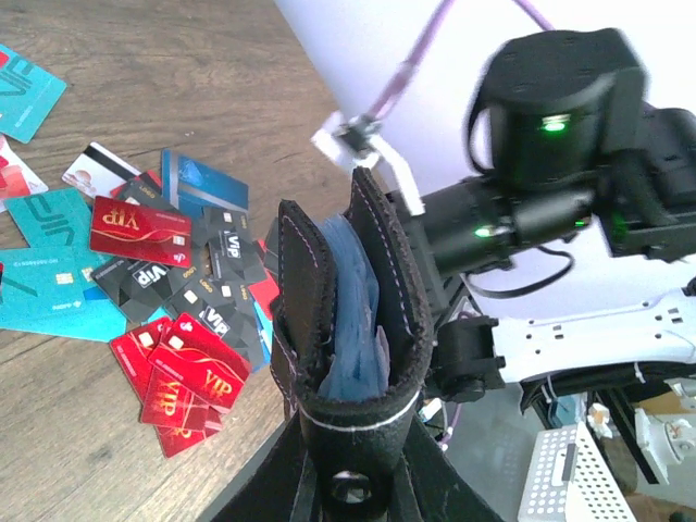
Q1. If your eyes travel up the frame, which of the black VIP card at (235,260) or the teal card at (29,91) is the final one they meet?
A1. The teal card.

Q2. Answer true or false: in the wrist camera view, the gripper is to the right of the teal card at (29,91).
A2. True.

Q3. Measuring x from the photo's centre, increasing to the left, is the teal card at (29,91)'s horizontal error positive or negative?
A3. Positive.

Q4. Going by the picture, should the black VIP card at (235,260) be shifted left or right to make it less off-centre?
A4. Right.

